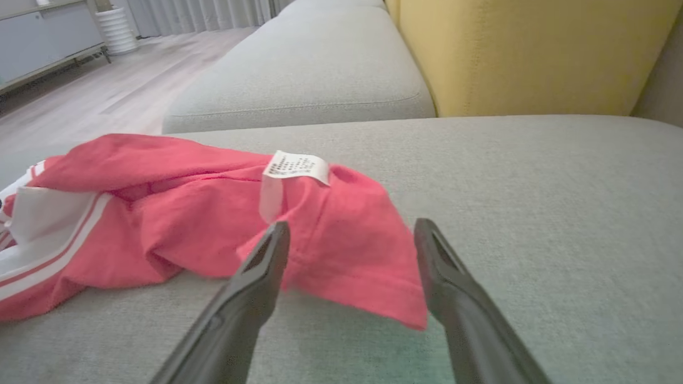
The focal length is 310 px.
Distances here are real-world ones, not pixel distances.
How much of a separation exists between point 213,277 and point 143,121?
1625 millimetres

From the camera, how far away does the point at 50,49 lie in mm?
2160

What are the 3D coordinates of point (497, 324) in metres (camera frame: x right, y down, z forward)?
(0.035, 0.030, 0.067)

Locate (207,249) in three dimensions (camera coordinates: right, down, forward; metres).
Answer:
(-0.089, 0.038, 0.205)

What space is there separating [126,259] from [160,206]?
0.155 ft

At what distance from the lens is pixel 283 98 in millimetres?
604

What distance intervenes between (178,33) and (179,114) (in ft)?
12.216

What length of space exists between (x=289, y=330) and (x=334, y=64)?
2.019 feet

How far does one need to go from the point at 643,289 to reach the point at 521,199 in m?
0.099

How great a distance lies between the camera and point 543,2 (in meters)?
0.412

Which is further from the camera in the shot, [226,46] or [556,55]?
[226,46]

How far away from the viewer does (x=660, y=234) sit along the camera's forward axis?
21.2cm

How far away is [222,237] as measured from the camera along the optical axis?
20.4cm

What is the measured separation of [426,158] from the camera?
312 millimetres

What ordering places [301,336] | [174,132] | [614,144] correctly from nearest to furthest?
1. [301,336]
2. [614,144]
3. [174,132]

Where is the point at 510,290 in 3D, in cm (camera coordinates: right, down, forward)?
(10.6, 6.2, 18.7)

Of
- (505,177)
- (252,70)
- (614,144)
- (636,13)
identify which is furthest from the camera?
(252,70)

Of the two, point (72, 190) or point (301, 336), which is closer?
point (301, 336)

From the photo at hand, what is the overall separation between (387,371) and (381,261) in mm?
69

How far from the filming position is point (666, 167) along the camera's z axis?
0.918 ft

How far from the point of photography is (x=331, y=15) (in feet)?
3.957

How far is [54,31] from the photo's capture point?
7.211ft

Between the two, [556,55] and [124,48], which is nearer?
[556,55]
